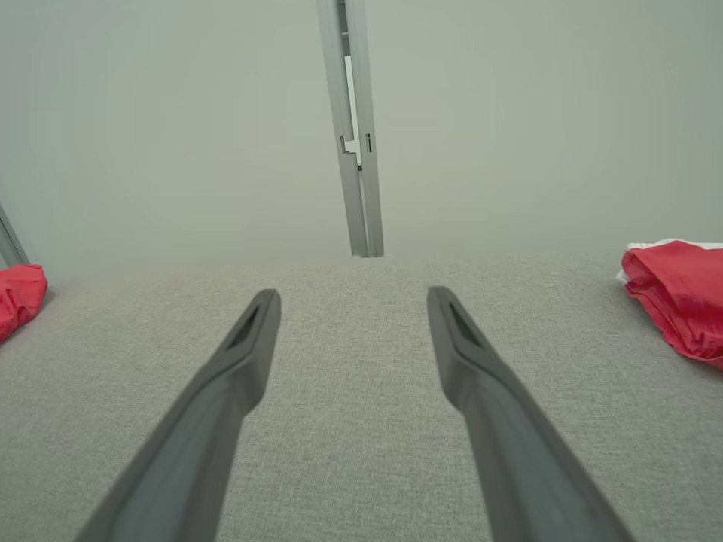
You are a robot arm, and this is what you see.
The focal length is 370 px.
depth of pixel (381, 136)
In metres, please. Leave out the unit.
0.727
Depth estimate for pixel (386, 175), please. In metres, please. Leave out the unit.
0.759
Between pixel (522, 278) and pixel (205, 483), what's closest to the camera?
pixel (205, 483)
